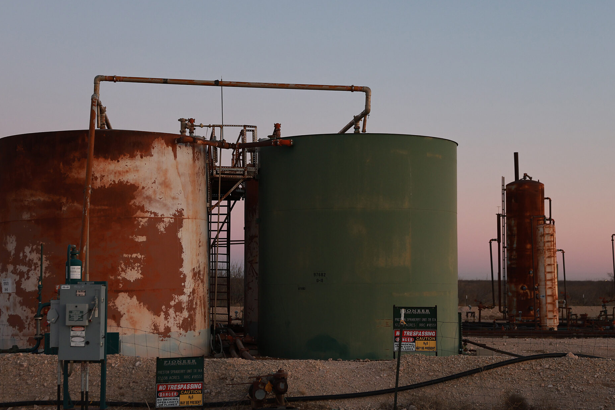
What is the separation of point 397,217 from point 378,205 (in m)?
0.60

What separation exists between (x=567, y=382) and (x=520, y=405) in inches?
49.0

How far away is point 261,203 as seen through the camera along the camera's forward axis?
20.0m

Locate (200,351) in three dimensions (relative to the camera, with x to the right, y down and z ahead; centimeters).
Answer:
(-277, 379, 1875)

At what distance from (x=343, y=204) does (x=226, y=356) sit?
4955mm

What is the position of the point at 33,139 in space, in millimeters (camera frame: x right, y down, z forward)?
(-6720, -1611, 18217)

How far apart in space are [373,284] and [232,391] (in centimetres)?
656

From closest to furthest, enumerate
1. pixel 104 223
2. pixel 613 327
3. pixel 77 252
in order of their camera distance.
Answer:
pixel 77 252 < pixel 104 223 < pixel 613 327

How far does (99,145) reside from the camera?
17.8 meters

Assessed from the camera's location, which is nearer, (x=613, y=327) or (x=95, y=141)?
(x=95, y=141)

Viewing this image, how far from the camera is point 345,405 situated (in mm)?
12180

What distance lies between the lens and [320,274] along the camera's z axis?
1850 centimetres

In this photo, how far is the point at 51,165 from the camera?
18.0m

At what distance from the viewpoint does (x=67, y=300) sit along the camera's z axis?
10.8 m

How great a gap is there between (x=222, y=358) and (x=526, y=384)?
6.58 meters

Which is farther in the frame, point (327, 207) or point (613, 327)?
point (613, 327)

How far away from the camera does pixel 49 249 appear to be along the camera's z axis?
1774 cm

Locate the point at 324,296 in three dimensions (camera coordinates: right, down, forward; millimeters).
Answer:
(432, 2342, 18410)

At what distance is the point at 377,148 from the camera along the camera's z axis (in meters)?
18.7

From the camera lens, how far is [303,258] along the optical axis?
61.4ft

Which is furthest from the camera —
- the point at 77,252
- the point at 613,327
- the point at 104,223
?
the point at 613,327

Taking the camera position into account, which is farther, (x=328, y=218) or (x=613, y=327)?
(x=613, y=327)

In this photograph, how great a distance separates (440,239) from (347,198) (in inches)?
112
